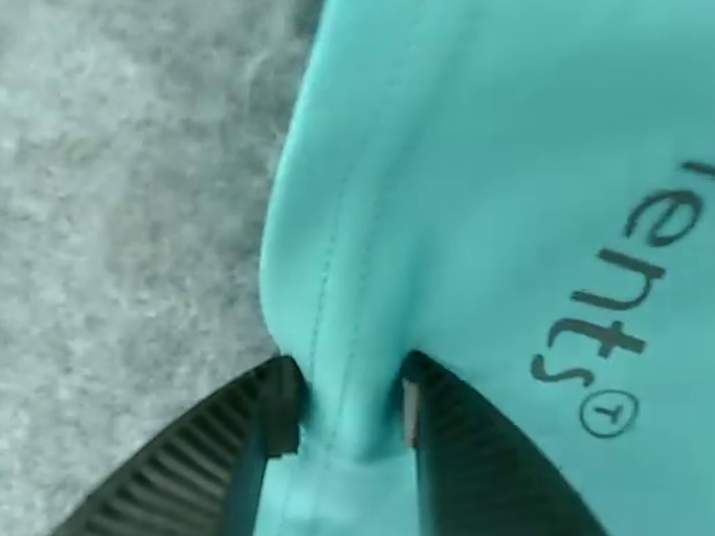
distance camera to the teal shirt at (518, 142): 11.6 centimetres
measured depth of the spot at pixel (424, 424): 10.9 centimetres
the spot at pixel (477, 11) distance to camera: 10.2 centimetres
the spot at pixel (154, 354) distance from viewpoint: 12.8 centimetres
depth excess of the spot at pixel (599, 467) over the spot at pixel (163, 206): 3.1 centimetres
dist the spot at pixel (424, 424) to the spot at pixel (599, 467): 5.8 centimetres
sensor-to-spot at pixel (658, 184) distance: 12.2 centimetres
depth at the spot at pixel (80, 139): 10.7 centimetres
